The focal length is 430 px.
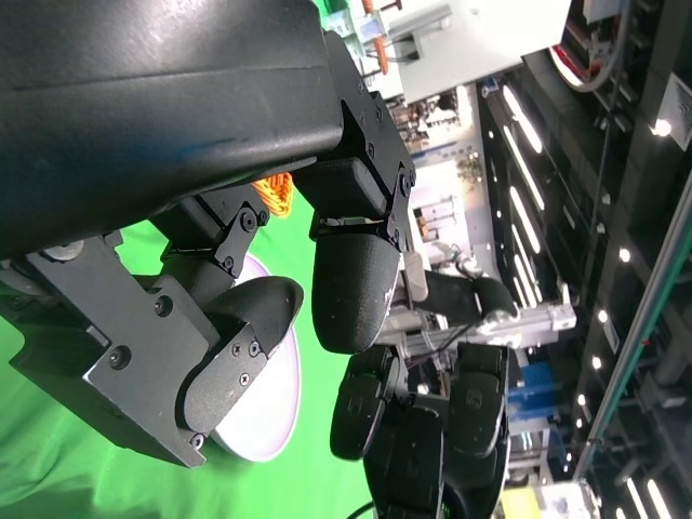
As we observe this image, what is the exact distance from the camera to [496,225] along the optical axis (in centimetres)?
542.9

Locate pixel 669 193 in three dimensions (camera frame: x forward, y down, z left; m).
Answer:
(3.634, -0.582, -2.745)

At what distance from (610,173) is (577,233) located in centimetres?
119.4

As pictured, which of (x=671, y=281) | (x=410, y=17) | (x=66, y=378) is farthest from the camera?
(x=671, y=281)

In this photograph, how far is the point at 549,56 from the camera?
468.7 centimetres

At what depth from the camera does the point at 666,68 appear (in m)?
3.052

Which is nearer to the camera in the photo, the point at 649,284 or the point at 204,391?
the point at 204,391

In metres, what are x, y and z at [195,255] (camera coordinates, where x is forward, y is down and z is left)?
(0.128, -0.001, 0.048)

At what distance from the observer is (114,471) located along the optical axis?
252mm

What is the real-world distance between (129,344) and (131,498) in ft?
0.817

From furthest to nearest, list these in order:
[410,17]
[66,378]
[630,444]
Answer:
[630,444], [410,17], [66,378]

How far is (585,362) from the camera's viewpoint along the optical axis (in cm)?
505.7

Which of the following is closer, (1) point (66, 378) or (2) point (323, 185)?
(1) point (66, 378)

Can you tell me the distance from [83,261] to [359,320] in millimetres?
62

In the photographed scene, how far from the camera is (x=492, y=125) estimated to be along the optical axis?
5.062 metres

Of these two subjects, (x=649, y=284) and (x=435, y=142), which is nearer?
(x=649, y=284)

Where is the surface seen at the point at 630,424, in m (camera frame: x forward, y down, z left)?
(4.802, 1.886, -3.180)

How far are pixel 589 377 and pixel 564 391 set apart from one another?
333mm

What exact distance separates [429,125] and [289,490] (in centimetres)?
481.1

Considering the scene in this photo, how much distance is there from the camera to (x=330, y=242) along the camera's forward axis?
0.118 m

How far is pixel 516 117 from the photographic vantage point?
194.83 inches

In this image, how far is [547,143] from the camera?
497.8cm

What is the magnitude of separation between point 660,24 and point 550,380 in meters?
3.804
